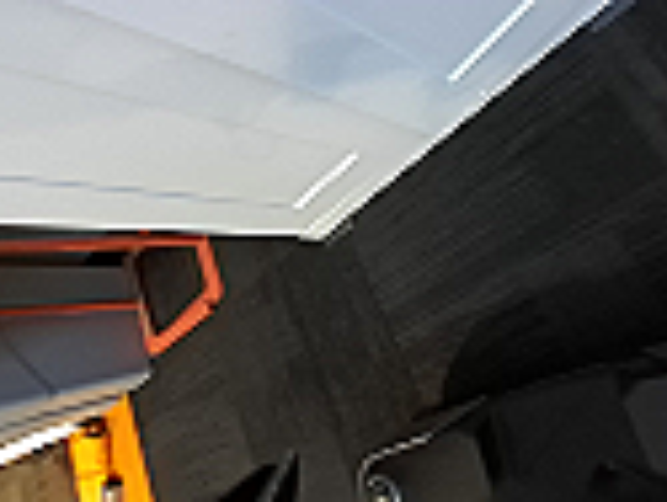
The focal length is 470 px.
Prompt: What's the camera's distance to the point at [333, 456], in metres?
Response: About 1.167 m

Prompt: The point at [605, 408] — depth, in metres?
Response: About 0.543 m

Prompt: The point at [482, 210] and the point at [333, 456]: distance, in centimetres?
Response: About 71.5 cm

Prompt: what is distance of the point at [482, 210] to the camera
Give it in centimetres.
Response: About 90.8 cm

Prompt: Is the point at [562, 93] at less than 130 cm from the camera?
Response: Yes

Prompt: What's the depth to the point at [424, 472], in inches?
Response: About 26.2 in

